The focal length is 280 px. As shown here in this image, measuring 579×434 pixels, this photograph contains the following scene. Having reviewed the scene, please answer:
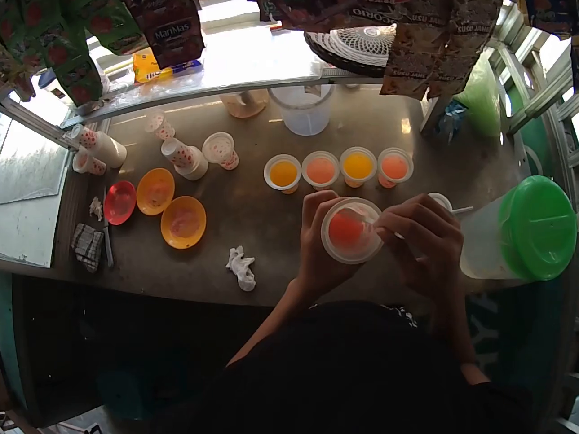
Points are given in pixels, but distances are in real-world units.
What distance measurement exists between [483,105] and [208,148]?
0.625 meters

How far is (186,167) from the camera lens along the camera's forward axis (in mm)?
590

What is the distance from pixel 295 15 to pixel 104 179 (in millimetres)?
759

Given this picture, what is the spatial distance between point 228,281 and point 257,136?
0.348 m

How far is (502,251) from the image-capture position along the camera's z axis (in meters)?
0.313

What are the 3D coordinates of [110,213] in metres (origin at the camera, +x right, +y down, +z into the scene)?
(-0.495, -0.005, 0.650)

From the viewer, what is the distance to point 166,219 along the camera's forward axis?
61.8 centimetres

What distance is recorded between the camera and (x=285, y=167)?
53.0 cm

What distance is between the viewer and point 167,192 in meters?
0.658

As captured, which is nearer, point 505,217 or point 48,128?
point 505,217

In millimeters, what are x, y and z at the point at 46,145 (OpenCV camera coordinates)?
(-860, -243, 664)

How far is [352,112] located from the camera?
24.50 inches

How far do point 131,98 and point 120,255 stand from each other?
15.73 inches

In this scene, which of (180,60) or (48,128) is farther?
(48,128)

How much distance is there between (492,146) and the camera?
56.0cm

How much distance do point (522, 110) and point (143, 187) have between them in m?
0.997

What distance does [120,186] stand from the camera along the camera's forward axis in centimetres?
66.1

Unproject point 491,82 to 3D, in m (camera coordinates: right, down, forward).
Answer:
(0.447, -0.293, 0.434)

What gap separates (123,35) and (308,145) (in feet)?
1.544

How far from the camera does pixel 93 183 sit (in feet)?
2.328
